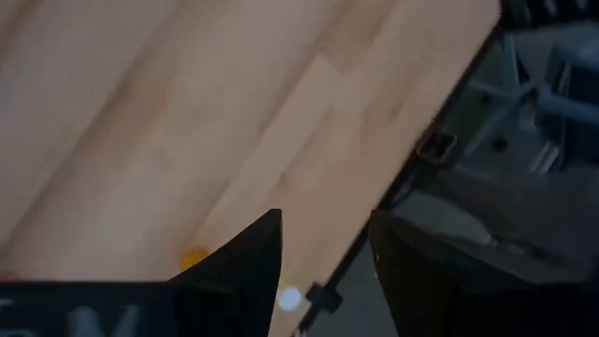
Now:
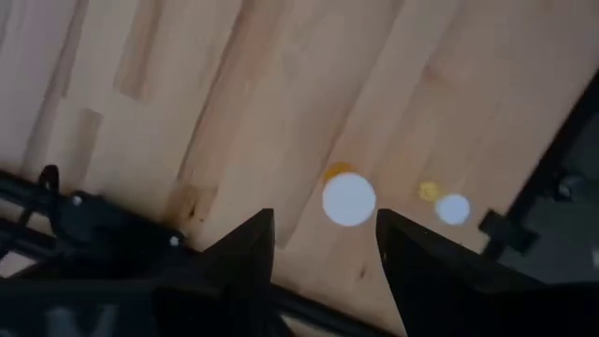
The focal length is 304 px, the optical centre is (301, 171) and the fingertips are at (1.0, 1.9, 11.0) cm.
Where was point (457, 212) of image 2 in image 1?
[292, 301]
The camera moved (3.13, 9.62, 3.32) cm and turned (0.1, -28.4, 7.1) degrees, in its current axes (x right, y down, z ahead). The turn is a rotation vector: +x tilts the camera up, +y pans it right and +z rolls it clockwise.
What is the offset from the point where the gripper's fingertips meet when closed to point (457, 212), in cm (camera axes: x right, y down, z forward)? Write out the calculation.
Match in image 1: (292, 301)
Lens distortion: small
With the camera's turn undone = (292, 301) rotated by (-0.1, 28.4, -7.1) degrees = (473, 309)
Parallax in y = 309 - 212 = 97 px
Pixels from centre = 309 - 171 = 138 px
Depth = (focal length · move down - pixels from centre · move ahead) / parallax = (304 · 9.62 - 138 · 3.32) / 97 = (2924.48 - 458.16) / 97 = 2466.32 / 97 = 25.4 cm
Right of the camera = (x - centre x) · depth / focal length = (457 - 301) · 25.4 / 304 = 13.0 cm
Down from the camera = (y - centre y) · depth / focal length = (212 - 171) · 25.4 / 304 = 3.4 cm
From the fingertips = (right, down, depth) - fingertips = (13.0, 3.4, 25.4) - (1.0, 1.9, 11.0) = (12.0, 1.5, 14.4) cm
Between the fingers? no
